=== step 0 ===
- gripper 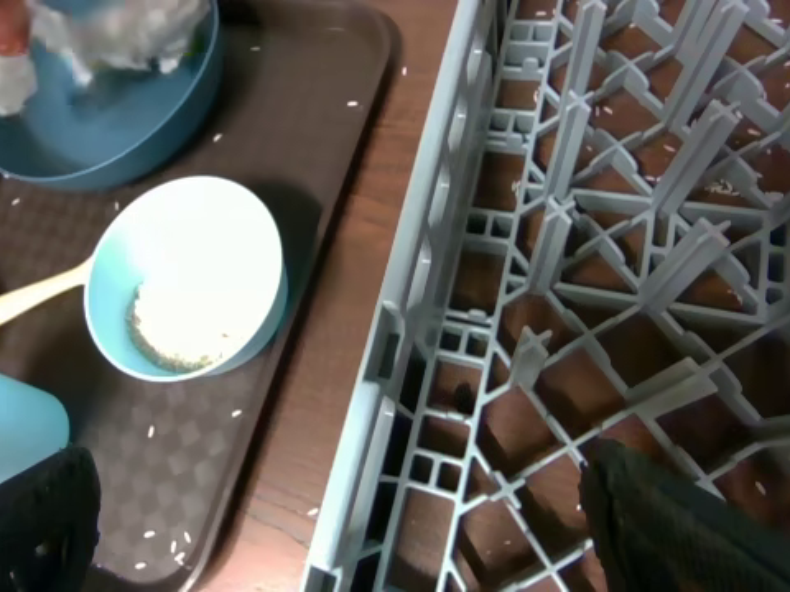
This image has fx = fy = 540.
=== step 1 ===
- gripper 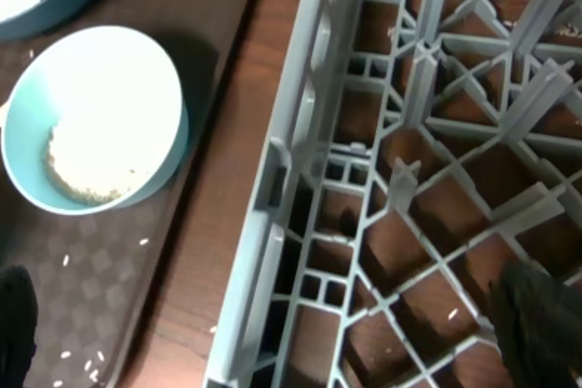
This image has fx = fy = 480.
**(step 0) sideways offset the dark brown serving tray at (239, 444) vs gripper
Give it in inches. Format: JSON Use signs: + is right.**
{"right_in": -2}

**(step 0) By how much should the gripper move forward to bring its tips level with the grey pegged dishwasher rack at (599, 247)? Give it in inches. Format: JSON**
{"value_in": 7}

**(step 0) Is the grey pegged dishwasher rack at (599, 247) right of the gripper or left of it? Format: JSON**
{"value": "right"}

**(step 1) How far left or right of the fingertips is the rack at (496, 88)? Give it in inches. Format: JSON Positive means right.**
{"right_in": 6}

